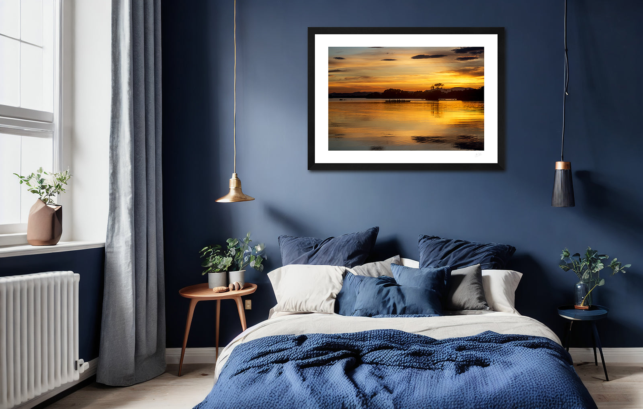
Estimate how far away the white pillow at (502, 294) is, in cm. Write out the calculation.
Endpoints: (501, 269), (502, 312)
True size ≈ 27.4 cm
Size in pixels = √((502 − 501)² + (312 − 269)²) = 43 px
Focal length ≈ 410 px
Distance = focal length × true size / size in pixels = 410 × 27.4 / 43 = 261.3 cm
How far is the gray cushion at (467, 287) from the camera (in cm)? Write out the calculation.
Endpoints: (467, 266), (467, 310)
True size ≈ 27.4 cm
Size in pixels = 310 − 266 = 44 px
Distance = focal length × true size / size in pixels = 410 × 27.4 / 44 = 255.3 cm
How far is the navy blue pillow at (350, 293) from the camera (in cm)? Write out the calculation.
Endpoints: (342, 283), (395, 283)
True size ≈ 33.5 cm
Size in pixels = 395 − 342 = 53 px
Distance = focal length × true size / size in pixels = 410 × 33.5 / 53 = 259.2 cm
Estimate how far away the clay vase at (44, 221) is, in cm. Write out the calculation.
Endpoints: (38, 198), (38, 245)
True size ≈ 28.6 cm
Size in pixels = 245 − 198 = 47 px
Distance = focal length × true size / size in pixels = 410 × 28.6 / 47 = 249.5 cm
